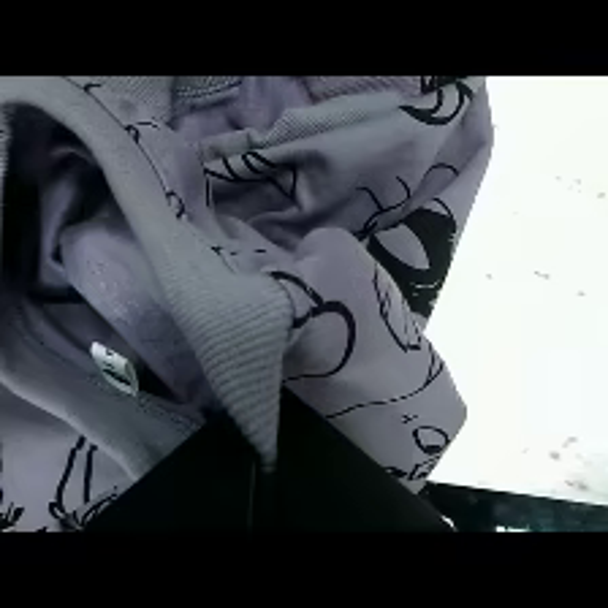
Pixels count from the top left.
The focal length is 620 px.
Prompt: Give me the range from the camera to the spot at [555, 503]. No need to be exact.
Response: 319 mm.

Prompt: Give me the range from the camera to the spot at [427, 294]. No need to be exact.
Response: 282 mm.

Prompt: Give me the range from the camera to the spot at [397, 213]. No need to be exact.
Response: 278 mm.

